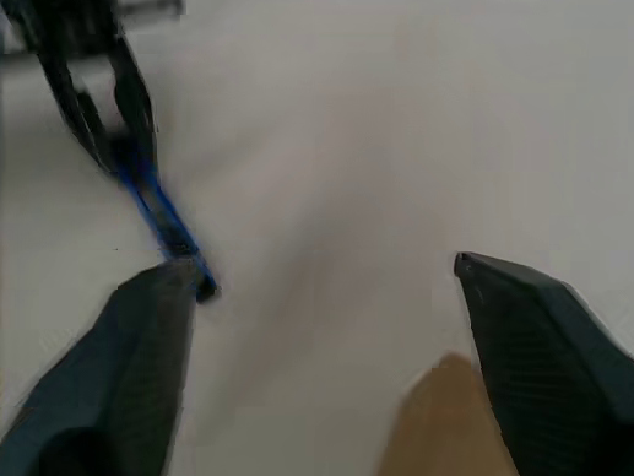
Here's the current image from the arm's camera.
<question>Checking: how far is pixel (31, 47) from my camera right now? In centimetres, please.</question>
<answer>21.0 centimetres</answer>
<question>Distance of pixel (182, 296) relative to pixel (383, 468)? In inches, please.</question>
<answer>4.3 inches</answer>
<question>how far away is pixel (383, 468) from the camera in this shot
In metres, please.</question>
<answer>0.163 metres</answer>
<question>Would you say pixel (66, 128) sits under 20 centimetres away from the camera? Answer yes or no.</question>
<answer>No</answer>
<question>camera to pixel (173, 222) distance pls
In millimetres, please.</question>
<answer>231 millimetres</answer>
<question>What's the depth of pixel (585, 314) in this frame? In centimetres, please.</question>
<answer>7.0 centimetres</answer>
